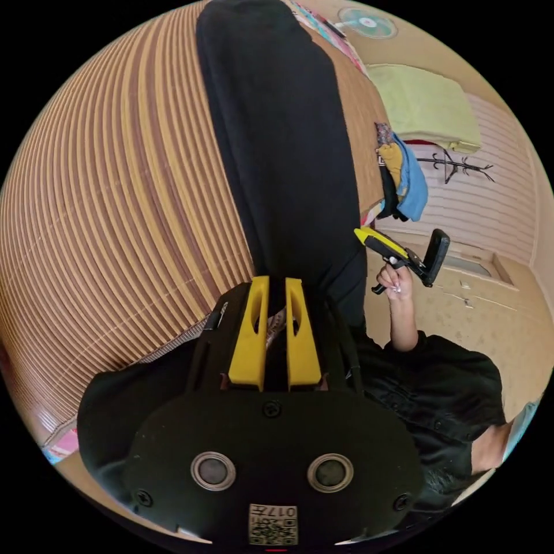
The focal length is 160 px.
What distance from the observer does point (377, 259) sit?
59.38 inches
